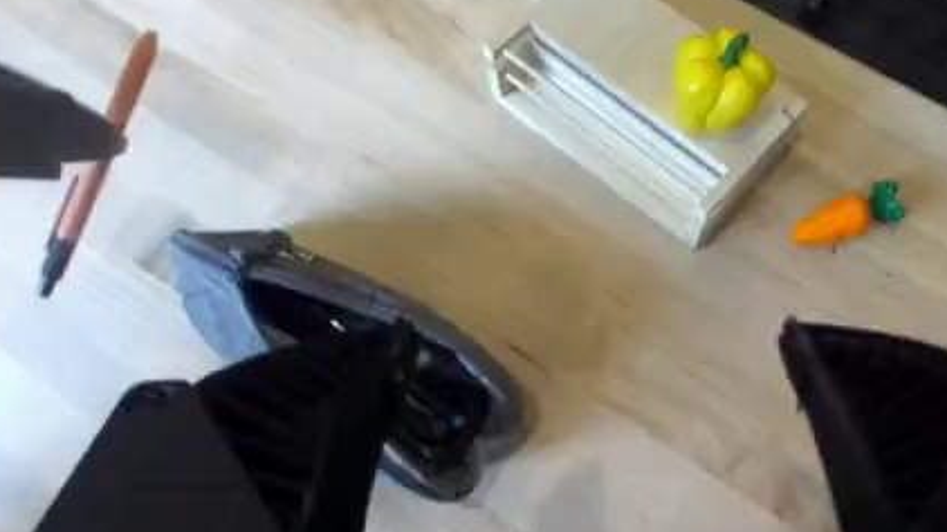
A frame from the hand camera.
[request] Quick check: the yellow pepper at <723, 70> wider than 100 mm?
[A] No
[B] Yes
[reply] A
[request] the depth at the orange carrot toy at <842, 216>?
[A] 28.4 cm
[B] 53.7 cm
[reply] B
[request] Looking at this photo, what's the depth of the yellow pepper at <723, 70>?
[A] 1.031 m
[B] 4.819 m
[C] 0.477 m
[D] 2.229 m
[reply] C
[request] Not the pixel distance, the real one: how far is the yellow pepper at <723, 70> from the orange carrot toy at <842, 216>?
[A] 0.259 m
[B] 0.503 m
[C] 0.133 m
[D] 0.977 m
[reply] C
